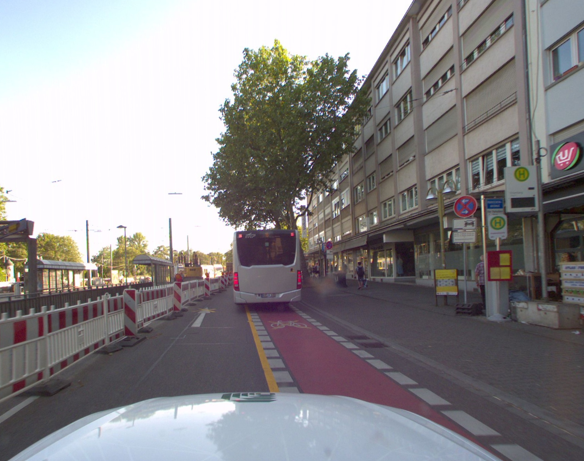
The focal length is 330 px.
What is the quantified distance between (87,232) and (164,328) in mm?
35836

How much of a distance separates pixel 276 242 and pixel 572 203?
7755mm

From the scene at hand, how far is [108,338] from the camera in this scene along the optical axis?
603 cm

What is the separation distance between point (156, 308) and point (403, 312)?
7.84m

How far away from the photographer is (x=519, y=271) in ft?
38.9

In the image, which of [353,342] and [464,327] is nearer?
[353,342]

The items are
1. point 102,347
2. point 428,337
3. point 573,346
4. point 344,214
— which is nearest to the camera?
point 102,347

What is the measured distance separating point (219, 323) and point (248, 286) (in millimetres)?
2366

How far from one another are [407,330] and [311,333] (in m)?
2.31

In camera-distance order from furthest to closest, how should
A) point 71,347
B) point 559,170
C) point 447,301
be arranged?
point 447,301 → point 559,170 → point 71,347

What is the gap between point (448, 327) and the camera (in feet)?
27.8

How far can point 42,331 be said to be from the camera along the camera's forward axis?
3718 mm

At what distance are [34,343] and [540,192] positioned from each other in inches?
409

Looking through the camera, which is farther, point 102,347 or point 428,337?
point 428,337

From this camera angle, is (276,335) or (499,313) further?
(499,313)

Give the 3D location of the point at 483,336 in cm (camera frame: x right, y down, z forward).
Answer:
(390, 221, 730)

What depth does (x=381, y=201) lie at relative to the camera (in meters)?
25.1

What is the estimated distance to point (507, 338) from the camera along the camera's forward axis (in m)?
7.13

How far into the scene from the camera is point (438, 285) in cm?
1191

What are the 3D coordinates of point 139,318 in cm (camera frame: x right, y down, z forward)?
(-371, 210, 740)

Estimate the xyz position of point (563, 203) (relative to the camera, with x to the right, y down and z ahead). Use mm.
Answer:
(6539, -585, 9295)

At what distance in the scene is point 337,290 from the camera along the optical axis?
69.1 ft

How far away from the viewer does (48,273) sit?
27870 millimetres
